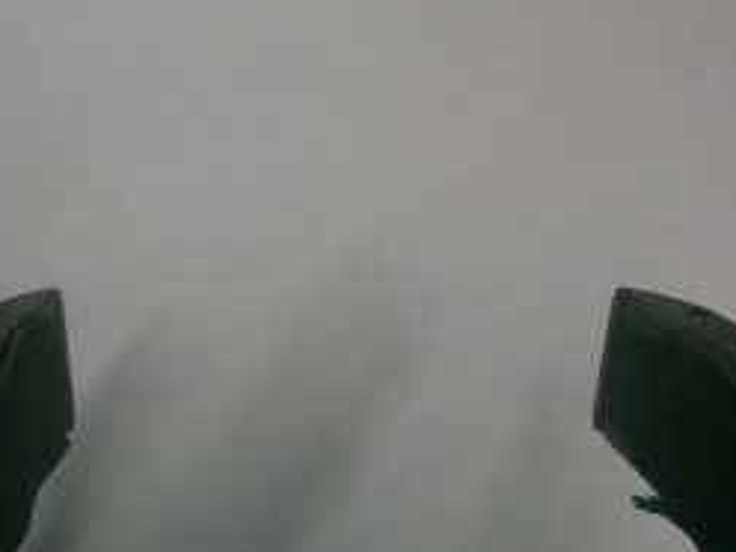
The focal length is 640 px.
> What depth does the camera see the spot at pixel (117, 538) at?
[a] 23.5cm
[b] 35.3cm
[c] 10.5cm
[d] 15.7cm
[c] 10.5cm
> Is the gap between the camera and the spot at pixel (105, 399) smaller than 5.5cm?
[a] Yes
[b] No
[b] No
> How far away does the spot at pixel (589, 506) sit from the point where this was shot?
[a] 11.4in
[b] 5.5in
[b] 5.5in
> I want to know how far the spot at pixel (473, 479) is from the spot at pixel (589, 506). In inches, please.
1.0in
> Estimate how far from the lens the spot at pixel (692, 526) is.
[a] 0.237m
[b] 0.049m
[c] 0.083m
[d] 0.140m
[c] 0.083m
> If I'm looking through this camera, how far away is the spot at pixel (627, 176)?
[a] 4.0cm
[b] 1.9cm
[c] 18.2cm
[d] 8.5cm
[c] 18.2cm
